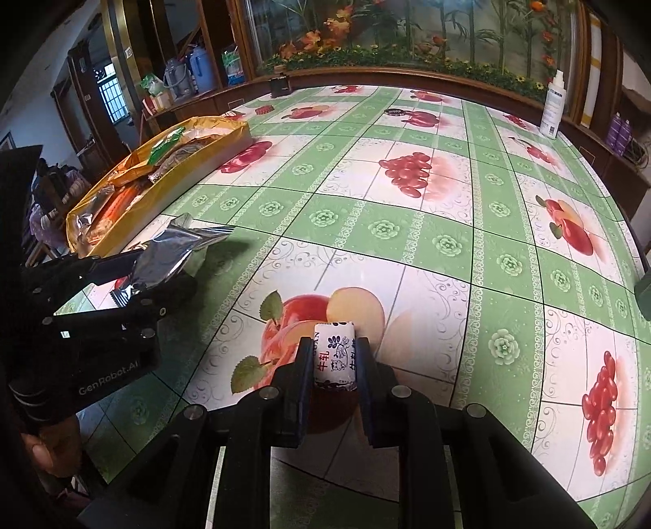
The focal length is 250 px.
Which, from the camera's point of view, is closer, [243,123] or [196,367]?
[196,367]

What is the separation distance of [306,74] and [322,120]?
40.43 inches

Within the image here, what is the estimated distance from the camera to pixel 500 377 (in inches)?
4.30

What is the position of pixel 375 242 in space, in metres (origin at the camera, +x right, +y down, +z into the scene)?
(0.030, -0.027, 0.174)

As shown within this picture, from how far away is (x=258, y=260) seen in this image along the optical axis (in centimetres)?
17.6

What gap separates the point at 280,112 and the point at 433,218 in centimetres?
40.8

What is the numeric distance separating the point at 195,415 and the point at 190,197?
26.4cm

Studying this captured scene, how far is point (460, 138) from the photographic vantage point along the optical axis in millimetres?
280

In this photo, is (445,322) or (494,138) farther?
(494,138)

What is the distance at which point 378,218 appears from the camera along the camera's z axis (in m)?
0.188

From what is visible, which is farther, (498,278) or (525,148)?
(525,148)

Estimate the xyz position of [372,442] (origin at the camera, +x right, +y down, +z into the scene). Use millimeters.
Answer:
(12, 49, 64)

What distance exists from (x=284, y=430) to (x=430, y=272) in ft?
0.426

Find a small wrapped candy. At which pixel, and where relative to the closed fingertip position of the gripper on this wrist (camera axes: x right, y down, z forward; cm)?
(335, 354), offset (0.0, -0.2, -1.6)

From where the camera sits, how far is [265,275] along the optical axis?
16.7cm

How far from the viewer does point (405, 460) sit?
0.050 metres

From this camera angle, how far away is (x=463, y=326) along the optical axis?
0.428 feet

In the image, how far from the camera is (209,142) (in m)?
0.281
